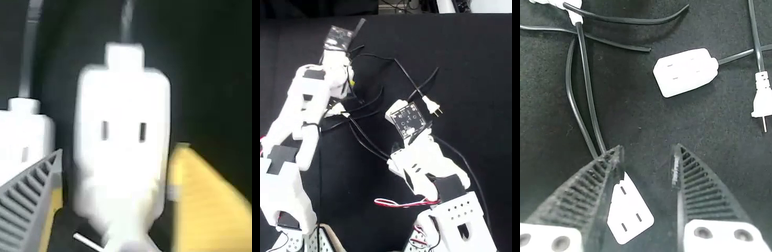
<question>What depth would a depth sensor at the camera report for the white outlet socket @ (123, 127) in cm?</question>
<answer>13 cm</answer>
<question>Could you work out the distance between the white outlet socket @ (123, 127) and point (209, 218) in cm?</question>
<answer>4 cm</answer>
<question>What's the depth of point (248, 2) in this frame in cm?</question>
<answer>17 cm</answer>
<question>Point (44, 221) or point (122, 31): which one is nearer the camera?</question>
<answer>point (44, 221)</answer>
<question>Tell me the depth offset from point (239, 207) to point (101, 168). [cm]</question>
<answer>3 cm</answer>
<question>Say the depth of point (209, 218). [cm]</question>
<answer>10 cm</answer>
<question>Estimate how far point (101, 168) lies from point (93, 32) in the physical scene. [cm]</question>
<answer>7 cm</answer>
